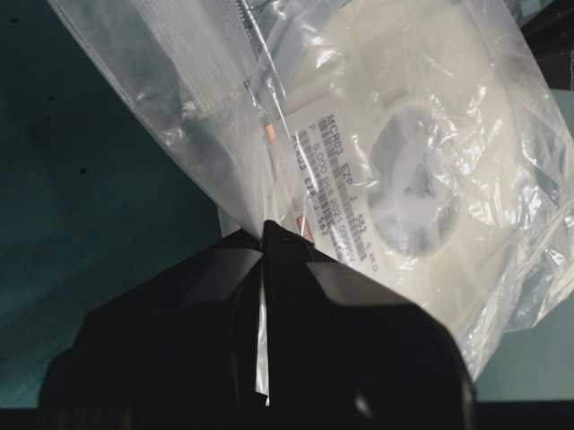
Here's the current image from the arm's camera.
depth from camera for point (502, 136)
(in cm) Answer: The camera is 24.5 centimeters from point (502, 136).
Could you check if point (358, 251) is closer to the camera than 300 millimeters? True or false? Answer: True.
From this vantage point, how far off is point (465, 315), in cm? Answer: I'd say 24.0 centimeters.
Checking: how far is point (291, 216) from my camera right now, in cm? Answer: I'd say 18.4 centimeters.
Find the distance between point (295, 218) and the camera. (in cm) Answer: It's roughly 18.5 centimeters from the lens.
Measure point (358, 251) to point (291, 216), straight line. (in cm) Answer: Just about 3.0 centimeters.
